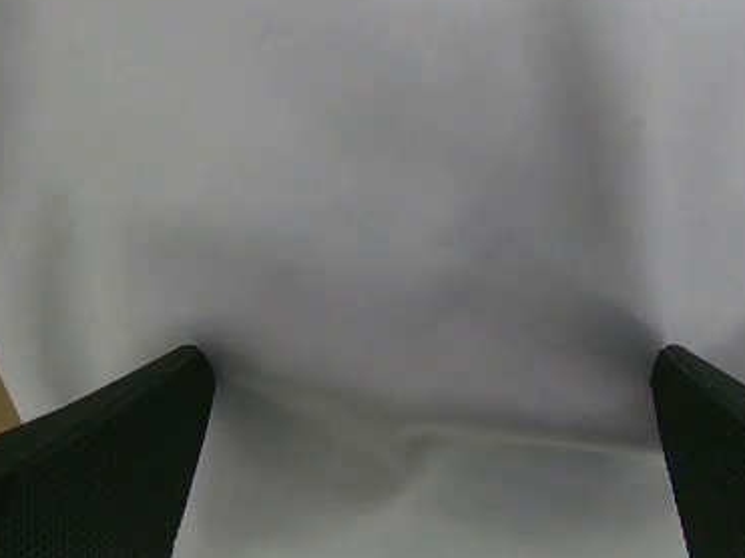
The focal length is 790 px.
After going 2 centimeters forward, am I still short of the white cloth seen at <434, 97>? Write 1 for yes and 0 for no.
1
